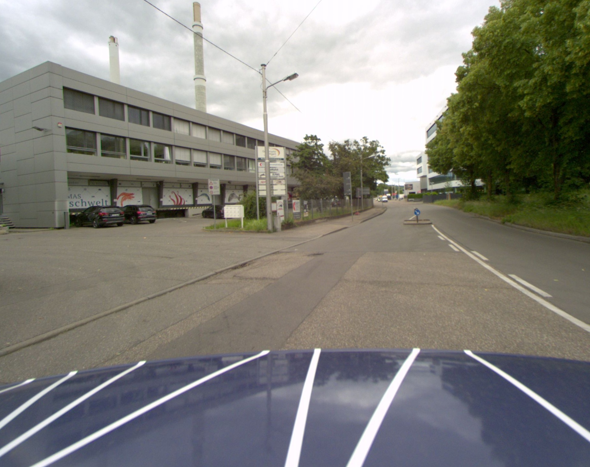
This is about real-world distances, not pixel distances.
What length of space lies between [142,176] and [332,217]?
1900 centimetres

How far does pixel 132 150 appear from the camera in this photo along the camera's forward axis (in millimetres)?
31655

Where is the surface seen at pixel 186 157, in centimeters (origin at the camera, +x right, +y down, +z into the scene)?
(-1208, -864, 3339)

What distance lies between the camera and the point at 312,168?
30.4m

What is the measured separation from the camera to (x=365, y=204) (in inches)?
1776

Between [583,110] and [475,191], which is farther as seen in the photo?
[475,191]

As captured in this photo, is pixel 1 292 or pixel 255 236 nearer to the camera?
pixel 1 292

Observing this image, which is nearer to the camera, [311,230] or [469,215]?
[311,230]

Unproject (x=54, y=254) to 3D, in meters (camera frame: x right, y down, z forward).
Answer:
(-9.63, 0.77, 12.85)

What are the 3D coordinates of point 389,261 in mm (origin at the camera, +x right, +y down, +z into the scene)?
(2804, 793, 8472)

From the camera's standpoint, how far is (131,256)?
37.9ft

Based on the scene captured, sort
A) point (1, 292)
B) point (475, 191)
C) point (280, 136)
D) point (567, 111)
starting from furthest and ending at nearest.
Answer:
point (280, 136) > point (475, 191) > point (567, 111) > point (1, 292)

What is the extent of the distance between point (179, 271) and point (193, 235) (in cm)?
902

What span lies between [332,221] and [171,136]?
1935 cm

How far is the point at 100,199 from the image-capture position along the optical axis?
28.8 m

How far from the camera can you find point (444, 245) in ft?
36.1

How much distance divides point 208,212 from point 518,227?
2829cm

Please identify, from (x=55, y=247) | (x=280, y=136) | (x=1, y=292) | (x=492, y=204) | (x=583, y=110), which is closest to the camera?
(x=1, y=292)

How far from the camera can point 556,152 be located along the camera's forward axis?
554 inches

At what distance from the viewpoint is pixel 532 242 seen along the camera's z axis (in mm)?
11132

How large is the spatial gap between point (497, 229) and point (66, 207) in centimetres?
3020

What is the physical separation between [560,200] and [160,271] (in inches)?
752

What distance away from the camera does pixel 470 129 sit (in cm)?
1728
